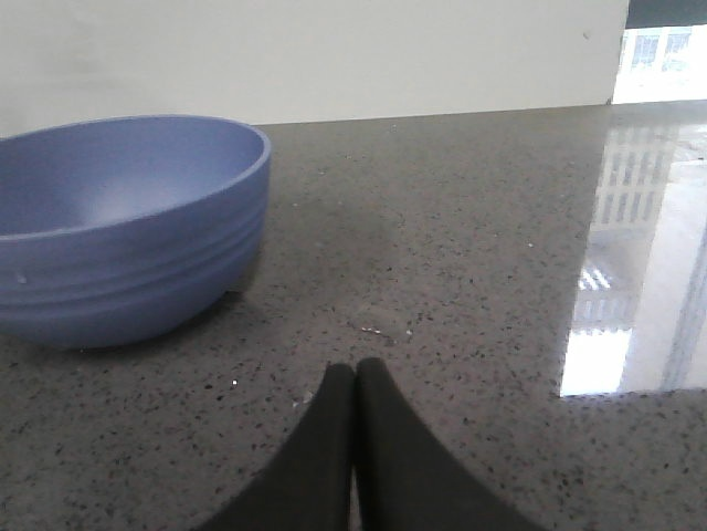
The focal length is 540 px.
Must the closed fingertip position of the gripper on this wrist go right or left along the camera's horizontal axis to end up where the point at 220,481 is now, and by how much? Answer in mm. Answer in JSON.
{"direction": "left", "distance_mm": 44}

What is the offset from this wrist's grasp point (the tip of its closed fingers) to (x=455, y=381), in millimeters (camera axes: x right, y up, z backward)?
(37, -17, -91)

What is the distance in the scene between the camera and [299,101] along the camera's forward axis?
551 millimetres

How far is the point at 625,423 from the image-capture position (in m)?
0.188

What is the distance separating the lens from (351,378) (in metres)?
0.103

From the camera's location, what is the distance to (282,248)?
1.017 feet

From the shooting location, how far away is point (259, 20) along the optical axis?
0.512 meters

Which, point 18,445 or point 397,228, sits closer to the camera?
point 18,445

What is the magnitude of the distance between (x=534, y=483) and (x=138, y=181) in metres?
0.251

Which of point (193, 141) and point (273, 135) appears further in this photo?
point (273, 135)

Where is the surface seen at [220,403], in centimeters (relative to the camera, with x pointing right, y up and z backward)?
(-5.1, -5.6, -20.3)

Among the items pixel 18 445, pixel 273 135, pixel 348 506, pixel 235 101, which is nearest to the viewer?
pixel 348 506

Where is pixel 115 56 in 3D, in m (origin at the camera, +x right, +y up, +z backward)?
(-0.231, 0.187, -0.520)

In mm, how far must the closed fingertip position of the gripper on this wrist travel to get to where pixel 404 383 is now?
95

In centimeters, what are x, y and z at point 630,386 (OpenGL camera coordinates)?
(10.2, -4.9, -20.3)

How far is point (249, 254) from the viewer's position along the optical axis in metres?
0.243

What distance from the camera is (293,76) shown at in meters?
0.539

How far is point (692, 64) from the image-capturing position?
58.2cm

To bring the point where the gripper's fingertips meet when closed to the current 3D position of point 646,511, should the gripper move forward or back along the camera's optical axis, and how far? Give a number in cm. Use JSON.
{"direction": "forward", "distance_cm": 4.1}

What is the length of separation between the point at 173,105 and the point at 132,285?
395mm

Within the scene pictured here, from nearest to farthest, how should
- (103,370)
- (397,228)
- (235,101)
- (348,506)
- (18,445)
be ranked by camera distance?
(348,506) → (18,445) → (103,370) → (397,228) → (235,101)

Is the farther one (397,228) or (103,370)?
(397,228)

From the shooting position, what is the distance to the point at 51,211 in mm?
288

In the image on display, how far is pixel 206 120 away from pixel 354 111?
0.294 m

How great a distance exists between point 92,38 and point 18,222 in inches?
12.32

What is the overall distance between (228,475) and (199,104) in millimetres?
448

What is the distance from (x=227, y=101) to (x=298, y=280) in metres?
0.332
